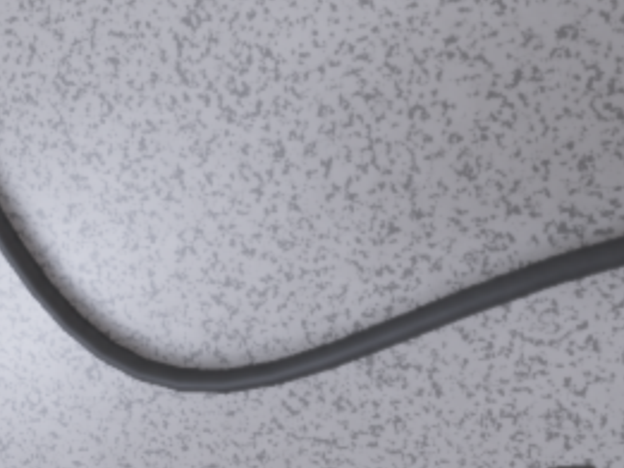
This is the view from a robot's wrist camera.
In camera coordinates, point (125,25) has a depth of 167 mm.
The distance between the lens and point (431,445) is 178 mm.
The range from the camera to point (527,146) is 153 mm.
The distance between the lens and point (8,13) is 173 mm.
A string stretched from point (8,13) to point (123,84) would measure 27 mm.
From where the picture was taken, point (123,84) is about 171 mm away.
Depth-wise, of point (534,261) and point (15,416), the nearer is point (534,261).
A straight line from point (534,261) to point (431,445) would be 44 mm long.
